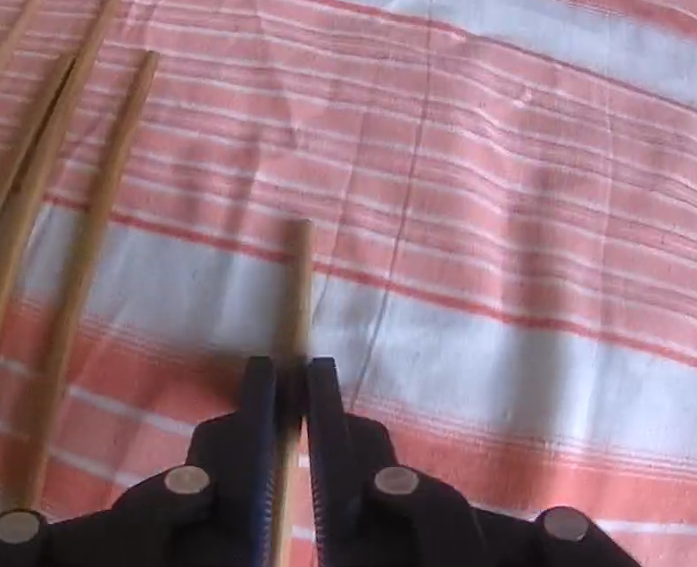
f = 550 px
If I'm looking through this camera, how far away is the spot at column 480, row 82 (inches)?
Answer: approx. 5.7 inches
Estimate the camera's range to the spot at column 407, row 156. In inches, please.
Answer: approx. 5.5 inches
Measure the straight-line distance from the spot at column 480, row 82 to the spot at column 638, row 365. In inches, please.
Answer: approx. 3.5 inches
Quick one: depth of the spot at column 599, row 248 (inches)?
Answer: approx. 5.4 inches
What's the as-the-crow-flies distance from the spot at column 688, row 527 to the spot at column 526, row 171 (inches)?
Answer: approx. 4.4 inches
How much distance separates the camera from the spot at column 526, row 171 (inches)?
Answer: approx. 5.5 inches
Is the spot at column 638, row 365 less than 3 inches away from where the picture was taken? (Y/N)
Answer: N
Guess how far the spot at column 261, row 352 is from the lens. In inches, please.
Answer: approx. 5.0 inches
